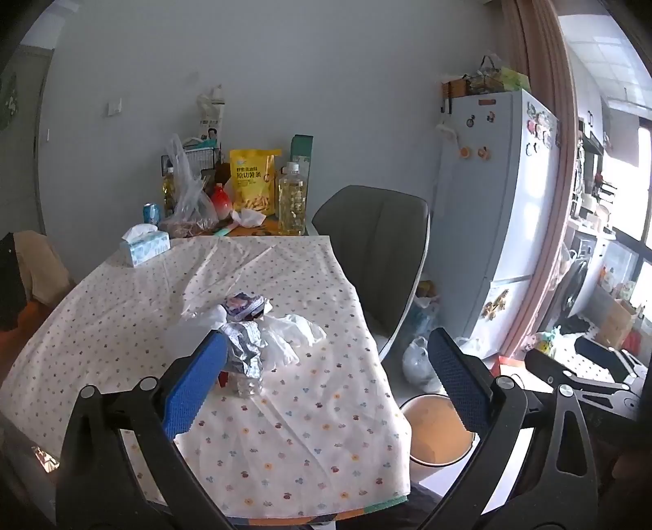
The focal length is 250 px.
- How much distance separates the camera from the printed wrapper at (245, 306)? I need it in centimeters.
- That's 39.9 centimeters.
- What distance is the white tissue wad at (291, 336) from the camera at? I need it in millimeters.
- It's about 331 millimeters away.
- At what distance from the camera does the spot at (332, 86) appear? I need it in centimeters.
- That's 98.2 centimeters.
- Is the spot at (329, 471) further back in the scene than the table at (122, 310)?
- nope
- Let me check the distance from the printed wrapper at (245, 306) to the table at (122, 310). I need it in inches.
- Looks like 10.4 inches.
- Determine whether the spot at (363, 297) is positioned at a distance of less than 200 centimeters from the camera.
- yep
